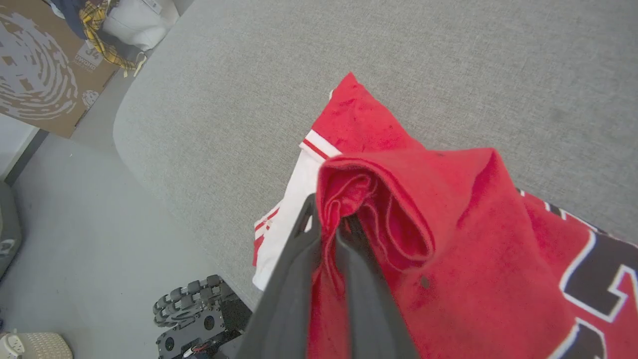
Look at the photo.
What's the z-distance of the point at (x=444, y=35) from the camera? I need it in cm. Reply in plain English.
The estimated depth of the point at (x=444, y=35) from the camera is 20.5 cm.
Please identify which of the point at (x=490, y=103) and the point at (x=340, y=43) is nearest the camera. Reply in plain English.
In the depth comparison of the point at (x=490, y=103) and the point at (x=340, y=43), the closer one is the point at (x=490, y=103).
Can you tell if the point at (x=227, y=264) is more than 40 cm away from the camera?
nope
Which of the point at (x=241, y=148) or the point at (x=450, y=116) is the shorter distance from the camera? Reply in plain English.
Comparing the point at (x=241, y=148) and the point at (x=450, y=116), the smaller distance from the camera belongs to the point at (x=450, y=116).
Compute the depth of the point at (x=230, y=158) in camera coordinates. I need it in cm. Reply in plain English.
From the lens, the point at (x=230, y=158) is about 26.0 cm away.
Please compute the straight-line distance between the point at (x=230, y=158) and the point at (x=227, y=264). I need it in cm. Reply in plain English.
The distance of the point at (x=230, y=158) from the point at (x=227, y=264) is about 10.6 cm.
